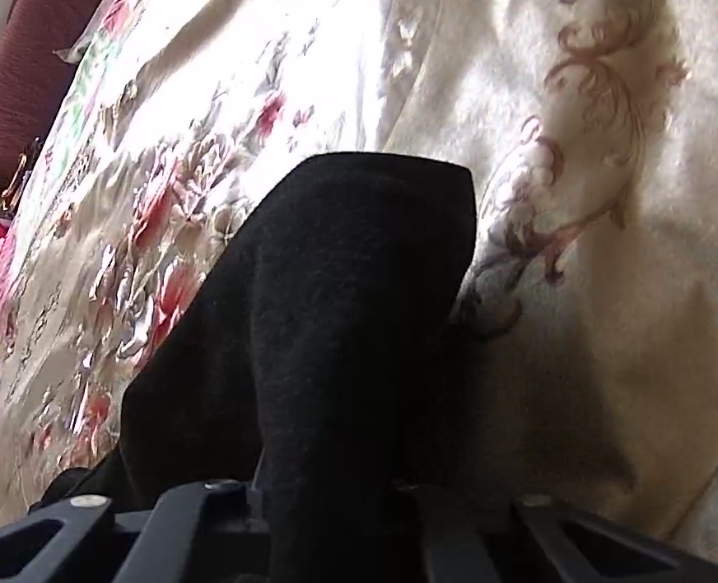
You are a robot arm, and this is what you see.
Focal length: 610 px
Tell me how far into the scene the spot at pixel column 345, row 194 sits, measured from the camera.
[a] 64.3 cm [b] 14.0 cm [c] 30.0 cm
[b]

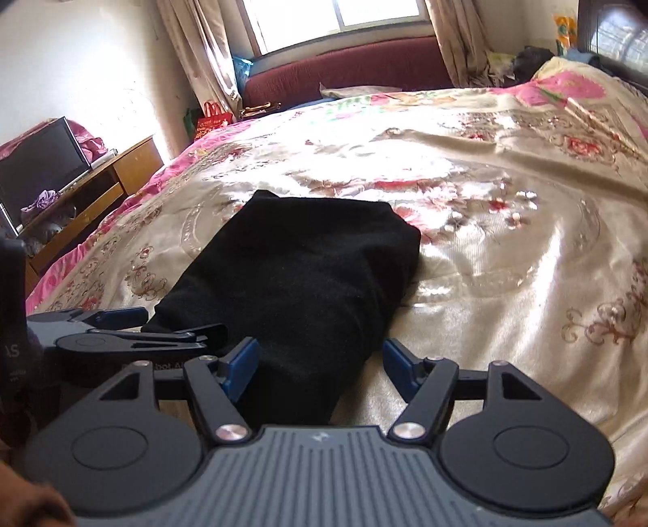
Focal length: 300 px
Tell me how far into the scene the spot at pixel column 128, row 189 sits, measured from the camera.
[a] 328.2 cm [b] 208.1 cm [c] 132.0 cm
[c]

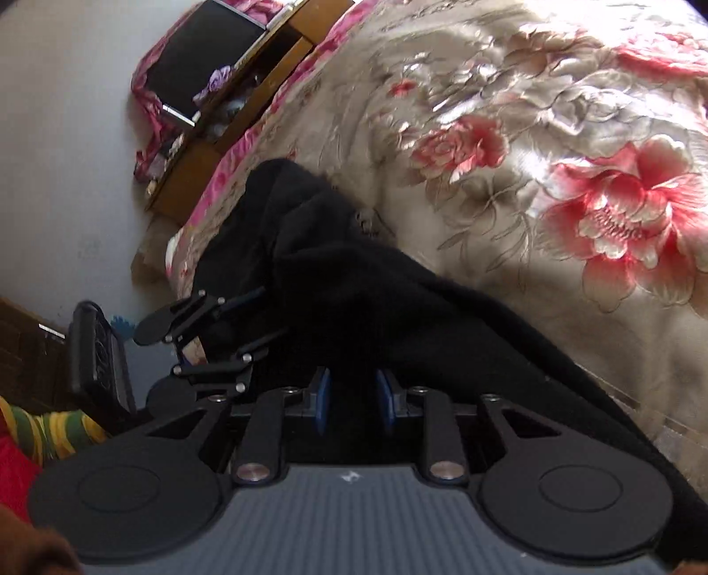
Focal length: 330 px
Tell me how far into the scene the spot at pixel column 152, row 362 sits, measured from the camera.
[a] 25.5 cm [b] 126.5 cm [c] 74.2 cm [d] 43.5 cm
[a]

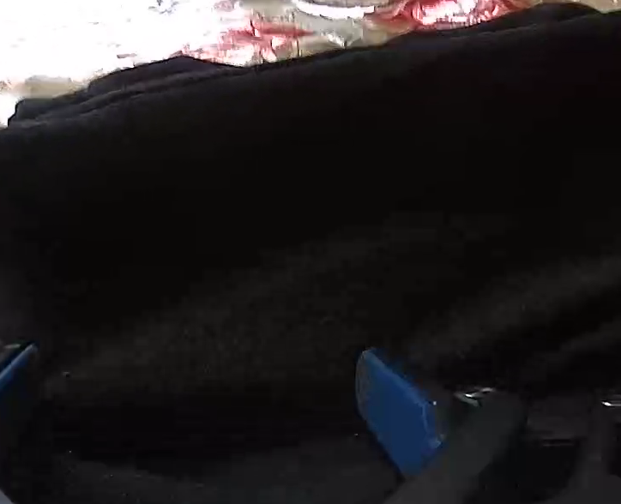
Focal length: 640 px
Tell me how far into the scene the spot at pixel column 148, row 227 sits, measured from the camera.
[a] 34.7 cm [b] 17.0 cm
[b]

